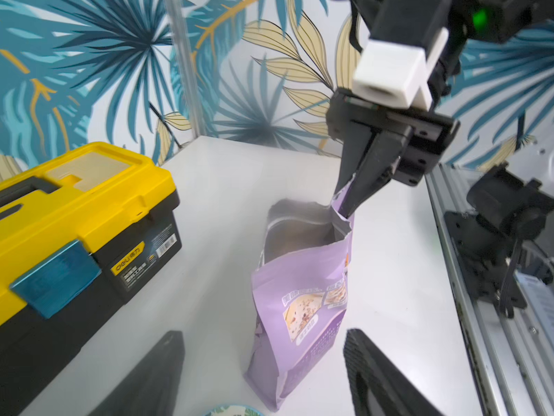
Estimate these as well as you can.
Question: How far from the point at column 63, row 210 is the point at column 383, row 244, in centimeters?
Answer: 50.2

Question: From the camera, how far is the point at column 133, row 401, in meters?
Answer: 0.059

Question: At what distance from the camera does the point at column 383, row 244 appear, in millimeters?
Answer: 467

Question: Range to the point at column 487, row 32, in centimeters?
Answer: 20.6

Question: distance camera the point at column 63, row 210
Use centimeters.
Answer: 24.5

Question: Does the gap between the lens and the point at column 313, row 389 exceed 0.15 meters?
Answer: Yep.

